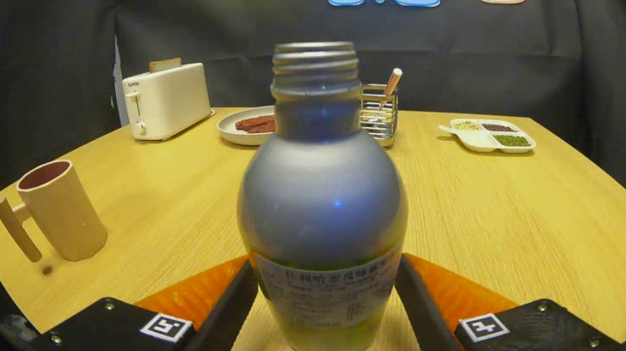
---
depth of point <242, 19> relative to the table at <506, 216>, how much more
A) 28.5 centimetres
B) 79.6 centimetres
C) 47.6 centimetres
C

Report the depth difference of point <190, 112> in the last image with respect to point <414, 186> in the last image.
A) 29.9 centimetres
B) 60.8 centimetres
A

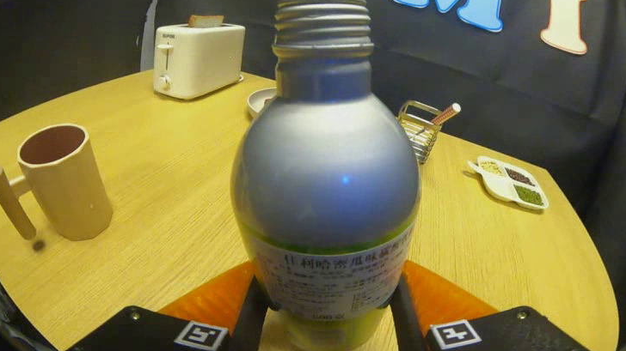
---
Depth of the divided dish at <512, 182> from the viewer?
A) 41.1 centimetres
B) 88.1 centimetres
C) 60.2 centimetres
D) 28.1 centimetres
A

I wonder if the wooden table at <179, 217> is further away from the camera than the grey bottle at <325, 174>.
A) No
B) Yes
B

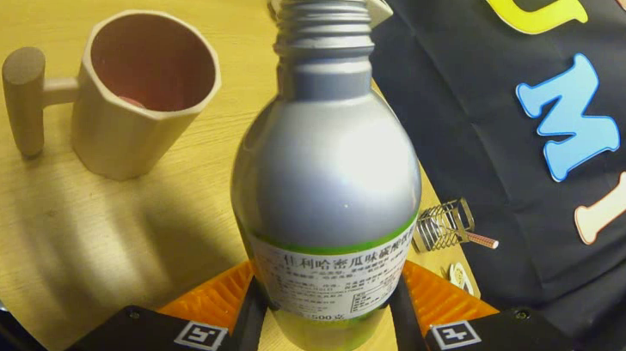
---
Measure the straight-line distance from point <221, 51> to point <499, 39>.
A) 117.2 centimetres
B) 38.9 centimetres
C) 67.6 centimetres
C

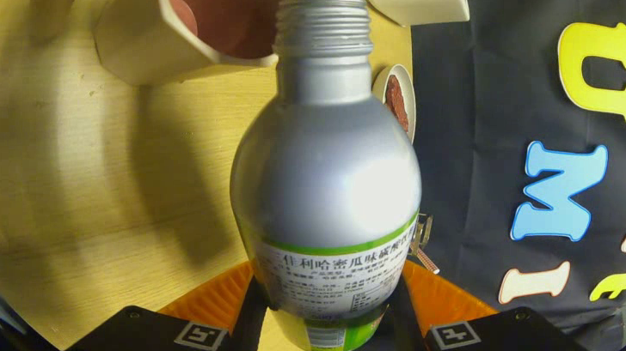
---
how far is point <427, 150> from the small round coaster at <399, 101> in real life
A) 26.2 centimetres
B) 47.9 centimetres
A

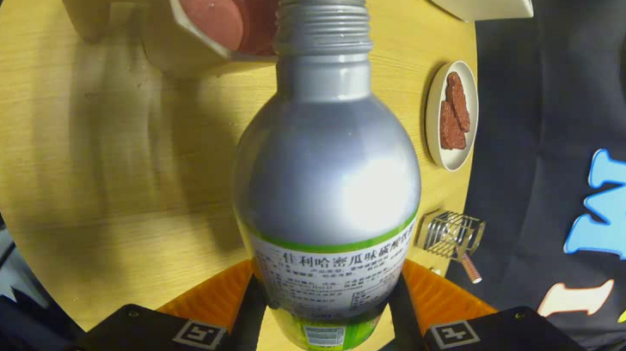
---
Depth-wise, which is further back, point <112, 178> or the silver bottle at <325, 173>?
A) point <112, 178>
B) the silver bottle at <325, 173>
A

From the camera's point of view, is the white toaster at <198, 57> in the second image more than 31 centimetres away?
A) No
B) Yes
B

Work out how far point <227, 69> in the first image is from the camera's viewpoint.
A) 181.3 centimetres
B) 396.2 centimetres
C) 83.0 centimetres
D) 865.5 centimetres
C

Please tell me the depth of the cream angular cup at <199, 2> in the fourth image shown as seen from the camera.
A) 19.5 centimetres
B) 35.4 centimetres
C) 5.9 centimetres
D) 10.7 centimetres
A

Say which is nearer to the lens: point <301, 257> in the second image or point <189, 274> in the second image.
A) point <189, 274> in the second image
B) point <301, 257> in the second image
B

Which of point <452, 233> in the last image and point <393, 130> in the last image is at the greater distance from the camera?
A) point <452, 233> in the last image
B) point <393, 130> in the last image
A

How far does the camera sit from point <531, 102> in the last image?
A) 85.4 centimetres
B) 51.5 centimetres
B

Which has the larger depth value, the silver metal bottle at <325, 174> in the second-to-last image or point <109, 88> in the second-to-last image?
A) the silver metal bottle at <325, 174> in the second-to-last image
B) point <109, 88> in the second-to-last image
B

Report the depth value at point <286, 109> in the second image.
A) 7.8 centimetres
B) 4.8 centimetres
A

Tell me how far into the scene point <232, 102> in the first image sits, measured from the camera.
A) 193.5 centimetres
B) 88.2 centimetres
B

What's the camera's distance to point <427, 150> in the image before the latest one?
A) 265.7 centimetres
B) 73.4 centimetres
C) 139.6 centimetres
B

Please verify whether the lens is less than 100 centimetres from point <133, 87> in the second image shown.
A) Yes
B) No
A

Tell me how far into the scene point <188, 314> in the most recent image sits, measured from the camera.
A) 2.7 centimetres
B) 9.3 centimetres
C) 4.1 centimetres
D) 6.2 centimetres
B

